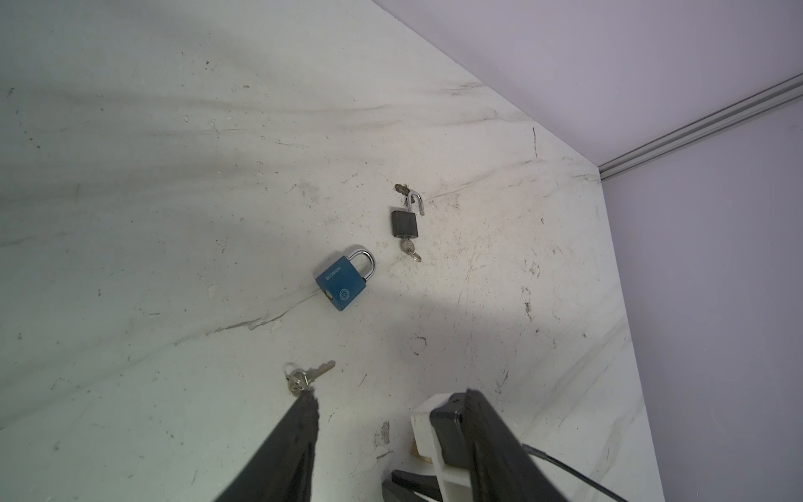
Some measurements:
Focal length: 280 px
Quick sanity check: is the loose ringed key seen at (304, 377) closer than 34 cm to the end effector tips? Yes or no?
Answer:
yes
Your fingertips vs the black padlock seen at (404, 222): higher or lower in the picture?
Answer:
lower
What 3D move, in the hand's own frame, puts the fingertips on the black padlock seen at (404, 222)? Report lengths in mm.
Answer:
right: 15 mm / down: 36 mm / forward: 247 mm
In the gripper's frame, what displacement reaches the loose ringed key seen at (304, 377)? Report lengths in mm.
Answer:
left: 75 mm / down: 115 mm / forward: 109 mm
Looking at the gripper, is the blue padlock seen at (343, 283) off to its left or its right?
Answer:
left
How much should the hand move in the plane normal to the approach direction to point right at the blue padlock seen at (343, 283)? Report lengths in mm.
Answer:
left: 45 mm / down: 61 mm
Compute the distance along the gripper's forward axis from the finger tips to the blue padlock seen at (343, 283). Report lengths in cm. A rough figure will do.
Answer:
~17 cm
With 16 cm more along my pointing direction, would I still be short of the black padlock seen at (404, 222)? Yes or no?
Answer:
yes
